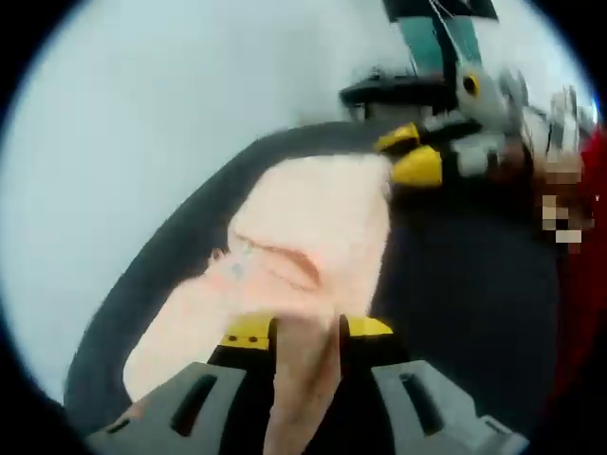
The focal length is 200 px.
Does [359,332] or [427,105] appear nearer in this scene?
[359,332]

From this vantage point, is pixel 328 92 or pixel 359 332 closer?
pixel 359 332

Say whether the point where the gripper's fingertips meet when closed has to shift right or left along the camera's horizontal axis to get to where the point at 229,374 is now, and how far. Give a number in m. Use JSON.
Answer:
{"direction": "left", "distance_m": 0.026}

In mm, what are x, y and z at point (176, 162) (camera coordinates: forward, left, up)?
(397, 322, 162)

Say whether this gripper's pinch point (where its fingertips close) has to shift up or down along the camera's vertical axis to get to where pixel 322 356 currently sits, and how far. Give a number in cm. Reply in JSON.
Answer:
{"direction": "down", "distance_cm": 2.7}

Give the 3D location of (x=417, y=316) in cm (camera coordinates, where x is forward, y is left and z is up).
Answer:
(11.9, -7.9, -6.3)

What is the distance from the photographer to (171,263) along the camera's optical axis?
0.254m

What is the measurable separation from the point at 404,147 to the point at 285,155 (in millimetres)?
264

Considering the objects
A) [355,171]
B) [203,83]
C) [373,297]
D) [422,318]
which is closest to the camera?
[422,318]

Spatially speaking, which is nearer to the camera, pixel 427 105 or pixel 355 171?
pixel 355 171

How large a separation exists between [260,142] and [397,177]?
19.76 inches

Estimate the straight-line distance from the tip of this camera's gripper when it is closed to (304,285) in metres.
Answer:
0.024

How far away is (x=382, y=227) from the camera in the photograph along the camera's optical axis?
18.2 cm

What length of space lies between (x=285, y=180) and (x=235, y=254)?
11.1 cm

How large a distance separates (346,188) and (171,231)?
343 mm

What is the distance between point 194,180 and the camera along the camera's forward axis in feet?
1.483

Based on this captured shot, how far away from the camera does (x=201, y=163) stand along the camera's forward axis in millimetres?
458

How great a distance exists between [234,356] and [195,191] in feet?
1.563

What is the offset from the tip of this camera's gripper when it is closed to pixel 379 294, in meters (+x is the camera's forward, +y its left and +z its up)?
(0.018, -0.058, 0.000)

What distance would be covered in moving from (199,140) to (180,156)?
0.229 feet

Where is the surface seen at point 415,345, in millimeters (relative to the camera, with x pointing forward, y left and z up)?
(105, -73, -79)

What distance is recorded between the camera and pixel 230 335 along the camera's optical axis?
0.081m

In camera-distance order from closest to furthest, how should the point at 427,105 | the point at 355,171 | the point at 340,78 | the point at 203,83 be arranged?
the point at 355,171 → the point at 203,83 → the point at 427,105 → the point at 340,78

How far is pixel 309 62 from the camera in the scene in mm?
715

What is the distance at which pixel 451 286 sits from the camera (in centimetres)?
12.3

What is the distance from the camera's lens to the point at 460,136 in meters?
0.159

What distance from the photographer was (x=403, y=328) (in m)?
0.117
